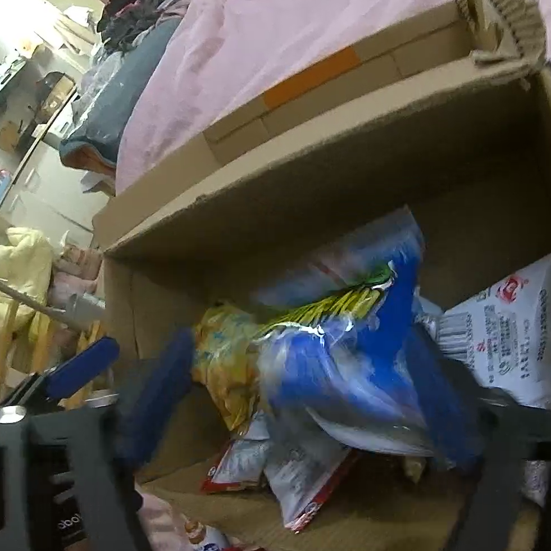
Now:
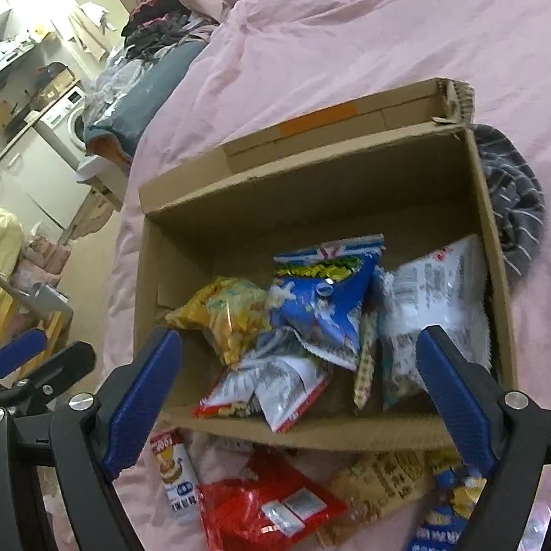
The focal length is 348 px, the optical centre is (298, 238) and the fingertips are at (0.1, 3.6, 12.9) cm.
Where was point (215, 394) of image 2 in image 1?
[221, 469]
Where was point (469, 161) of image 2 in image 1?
out of view
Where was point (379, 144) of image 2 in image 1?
[401, 108]
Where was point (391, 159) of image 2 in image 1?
[420, 126]
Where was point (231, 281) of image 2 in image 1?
[219, 317]
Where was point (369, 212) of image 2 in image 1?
[396, 201]
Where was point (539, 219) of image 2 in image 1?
out of view
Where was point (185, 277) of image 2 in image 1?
[172, 315]
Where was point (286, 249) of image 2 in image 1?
[291, 260]
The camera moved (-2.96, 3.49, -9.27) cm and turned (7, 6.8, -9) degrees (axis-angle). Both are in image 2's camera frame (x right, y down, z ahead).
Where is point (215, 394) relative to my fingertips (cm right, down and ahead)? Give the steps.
In image 1: (221, 469)
Lens distortion: too large to triangulate
Depth by eye ≈ 24.9 cm
Right of the camera ≈ -6.5 cm
Down from the camera ≈ 12.3 cm
From the fingertips = (right, down, depth) - fingertips = (-6.5, 12.3, 24.9) - (0.1, 3.6, 12.9) = (-6.6, 8.7, 12.0) cm
Between the fingers? no
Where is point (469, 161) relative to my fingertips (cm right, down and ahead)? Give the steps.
In image 1: out of view, so can't triangulate
Depth by eye ≈ 19.5 cm
Right of the camera ≈ 10.7 cm
Down from the camera ≈ -4.8 cm
From the fingertips = (right, down, depth) - fingertips = (10.7, -4.8, 19.5) - (0.1, 3.6, 12.9) = (10.6, -8.4, 6.6) cm
Between the fingers? no
